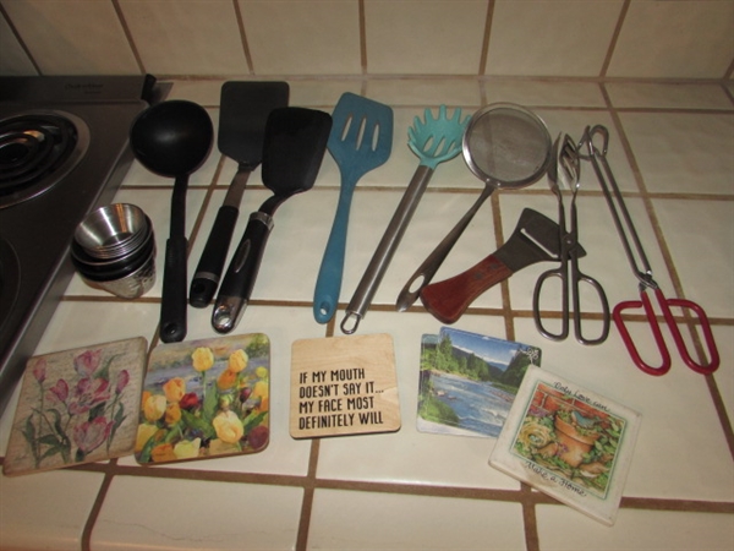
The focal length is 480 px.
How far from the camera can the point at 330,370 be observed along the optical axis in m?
0.46

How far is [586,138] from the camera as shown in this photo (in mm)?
623

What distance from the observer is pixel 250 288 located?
0.50 m

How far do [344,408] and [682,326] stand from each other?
0.36m

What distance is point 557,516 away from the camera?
0.40 metres

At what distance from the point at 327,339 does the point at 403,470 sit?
143 mm

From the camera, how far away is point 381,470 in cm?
43

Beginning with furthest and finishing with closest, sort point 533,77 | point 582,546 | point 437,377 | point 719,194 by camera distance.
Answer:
point 533,77, point 719,194, point 437,377, point 582,546

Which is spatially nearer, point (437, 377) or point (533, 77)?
point (437, 377)

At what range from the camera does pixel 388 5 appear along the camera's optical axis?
64 centimetres

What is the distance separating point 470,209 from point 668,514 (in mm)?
349

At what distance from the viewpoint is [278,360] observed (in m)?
0.48

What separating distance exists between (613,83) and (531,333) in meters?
0.45

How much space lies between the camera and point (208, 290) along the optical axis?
0.50 metres

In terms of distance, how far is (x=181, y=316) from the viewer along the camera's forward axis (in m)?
0.49

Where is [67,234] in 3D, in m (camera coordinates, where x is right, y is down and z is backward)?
(-0.35, -0.05, -0.55)

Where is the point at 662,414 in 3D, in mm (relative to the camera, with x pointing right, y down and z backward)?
(275, 129, -444)

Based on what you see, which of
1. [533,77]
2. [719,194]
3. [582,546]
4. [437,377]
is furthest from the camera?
[533,77]

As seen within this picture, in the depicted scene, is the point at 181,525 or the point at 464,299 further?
the point at 464,299

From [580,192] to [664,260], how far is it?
0.12 metres

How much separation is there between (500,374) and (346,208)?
0.25m

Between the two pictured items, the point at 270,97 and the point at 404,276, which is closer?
the point at 404,276

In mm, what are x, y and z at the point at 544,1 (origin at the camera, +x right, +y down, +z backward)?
(234, -360, -628)
